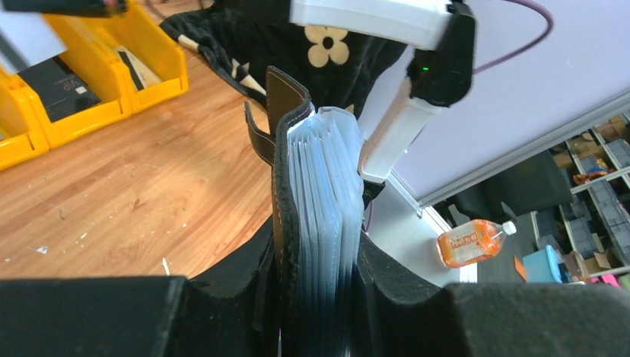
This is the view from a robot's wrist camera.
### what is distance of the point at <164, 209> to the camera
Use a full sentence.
Looking through the camera, the point at <164, 209> is about 48.0 centimetres away.

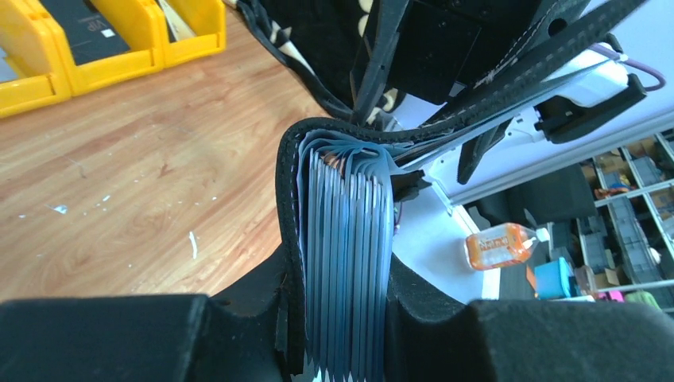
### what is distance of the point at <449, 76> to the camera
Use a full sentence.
Looking through the camera, the point at <449, 76> is about 20.5 centimetres away.

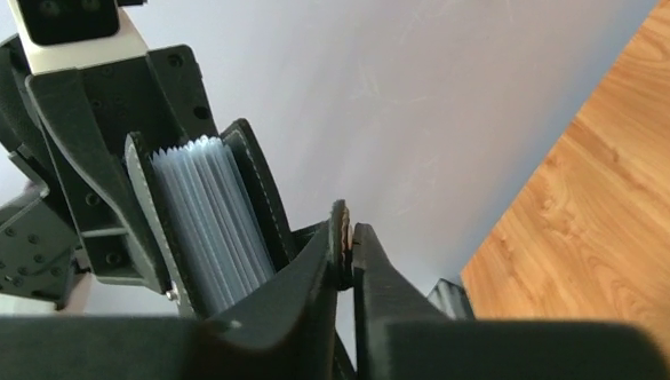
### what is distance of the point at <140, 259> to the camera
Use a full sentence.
Looking through the camera, the point at <140, 259> is about 21.2 centimetres away.

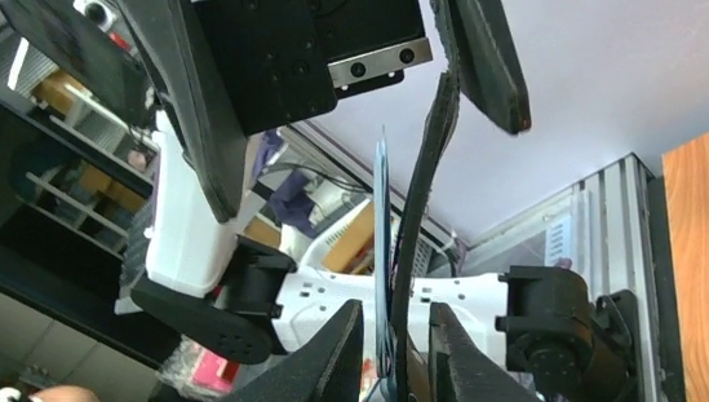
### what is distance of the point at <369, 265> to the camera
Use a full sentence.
Looking through the camera, the point at <369, 265> is about 94.4 centimetres away.

